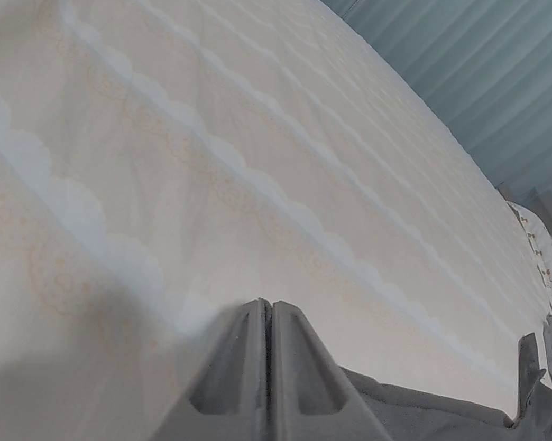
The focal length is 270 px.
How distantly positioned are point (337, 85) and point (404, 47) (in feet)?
3.631

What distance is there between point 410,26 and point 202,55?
1.294 metres

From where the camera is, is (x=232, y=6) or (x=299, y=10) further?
(x=299, y=10)

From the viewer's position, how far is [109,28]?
5.02 inches

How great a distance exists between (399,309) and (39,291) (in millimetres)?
189

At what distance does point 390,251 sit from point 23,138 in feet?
0.740

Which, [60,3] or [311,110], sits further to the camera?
[311,110]

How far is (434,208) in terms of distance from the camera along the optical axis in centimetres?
31.6

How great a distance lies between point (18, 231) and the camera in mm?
68

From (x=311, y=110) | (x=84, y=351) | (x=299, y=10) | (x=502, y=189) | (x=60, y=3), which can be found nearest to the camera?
(x=84, y=351)

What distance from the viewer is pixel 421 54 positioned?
1050mm

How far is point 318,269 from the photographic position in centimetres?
14.6

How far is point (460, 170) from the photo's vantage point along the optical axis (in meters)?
0.603

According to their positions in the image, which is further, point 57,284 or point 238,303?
point 238,303

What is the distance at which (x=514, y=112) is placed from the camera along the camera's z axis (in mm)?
1068

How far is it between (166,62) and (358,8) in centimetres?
130.2

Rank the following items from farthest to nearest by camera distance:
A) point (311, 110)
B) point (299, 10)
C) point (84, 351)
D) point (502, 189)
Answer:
point (502, 189) → point (299, 10) → point (311, 110) → point (84, 351)

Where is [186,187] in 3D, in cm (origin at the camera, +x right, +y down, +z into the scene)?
(-4.0, -1.4, 11.8)

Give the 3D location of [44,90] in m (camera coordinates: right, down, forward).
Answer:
(-0.103, -0.053, 0.088)

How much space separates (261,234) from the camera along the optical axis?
0.435ft

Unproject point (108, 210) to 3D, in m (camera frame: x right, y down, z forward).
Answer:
(-0.061, -0.002, 0.092)

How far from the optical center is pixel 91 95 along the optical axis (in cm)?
10.4

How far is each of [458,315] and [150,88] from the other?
0.300 metres
